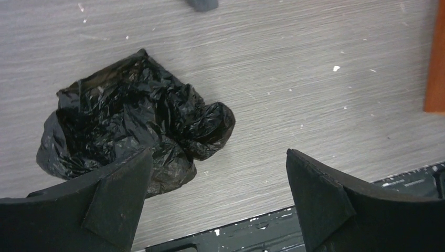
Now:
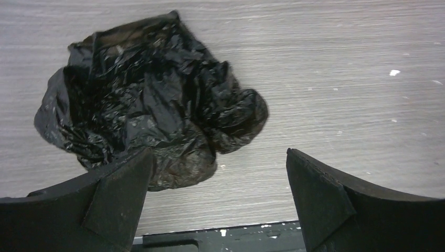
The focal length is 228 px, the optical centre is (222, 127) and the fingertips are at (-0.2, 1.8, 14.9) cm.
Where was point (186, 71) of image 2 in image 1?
[156, 97]
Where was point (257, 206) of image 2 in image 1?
[243, 203]
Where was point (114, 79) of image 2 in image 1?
[99, 113]
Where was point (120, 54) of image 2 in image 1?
[101, 93]
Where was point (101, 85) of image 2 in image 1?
[89, 120]
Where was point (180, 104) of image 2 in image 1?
[155, 123]
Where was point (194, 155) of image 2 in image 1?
[173, 163]
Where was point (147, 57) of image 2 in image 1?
[124, 91]
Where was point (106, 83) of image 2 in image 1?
[93, 117]
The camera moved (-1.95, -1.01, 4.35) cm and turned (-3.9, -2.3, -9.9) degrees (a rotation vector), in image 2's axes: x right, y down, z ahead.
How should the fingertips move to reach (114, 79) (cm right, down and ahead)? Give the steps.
Match in image 1: (99, 113)
Lens distortion: small
With the camera's turn undone = (99, 113) rotated by (3.9, 2.3, 9.9) degrees = (115, 78)
Disparity in x = 115 - 114 = 1 px, too small to triangulate
Depth by eye: about 19.3 cm
Right of the camera: about -9.3 cm
Down from the camera: about -4.1 cm
Offset = (right, down, depth) - fingertips = (-9.3, -4.1, 19.3) - (-0.2, 1.8, 14.9) = (-9.1, -5.9, 4.4) cm
If I closed now, would that point be between the fingertips? no
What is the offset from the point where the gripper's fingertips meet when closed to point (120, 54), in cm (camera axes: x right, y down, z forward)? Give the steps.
Match in image 1: (101, 93)
Lens distortion: small
With the camera's turn undone = (101, 93) rotated by (3.9, 2.3, 9.9) degrees = (120, 58)
Disparity in y = 58 - 54 = 4 px, too small to triangulate
Depth by eye: about 19.5 cm
Right of the camera = (x - centre x) * depth / focal length = (120 - 222) * 19.5 / 228 = -8.7 cm
Down from the camera = (y - centre y) * depth / focal length = (54 - 127) * 19.5 / 228 = -6.2 cm
Offset = (right, down, depth) - fingertips = (-8.7, -6.2, 19.5) - (-0.2, 1.8, 14.9) = (-8.5, -8.0, 4.6) cm
If I closed now, would that point be between the fingertips? no
